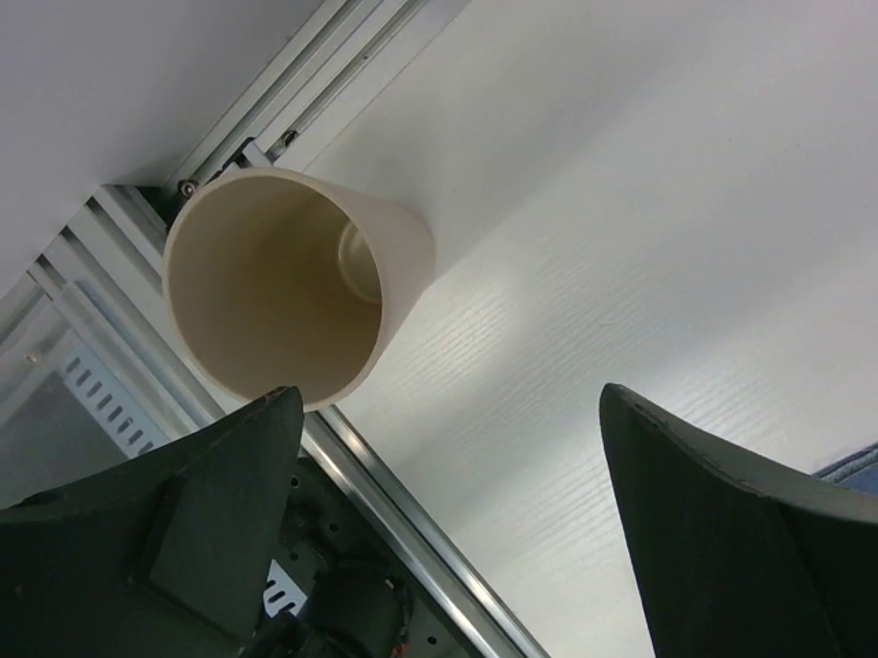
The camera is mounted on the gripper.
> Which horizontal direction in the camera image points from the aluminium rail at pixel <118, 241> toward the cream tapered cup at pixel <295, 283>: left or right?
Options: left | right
right
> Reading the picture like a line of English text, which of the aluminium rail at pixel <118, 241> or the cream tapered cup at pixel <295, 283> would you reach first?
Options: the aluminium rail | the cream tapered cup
the aluminium rail
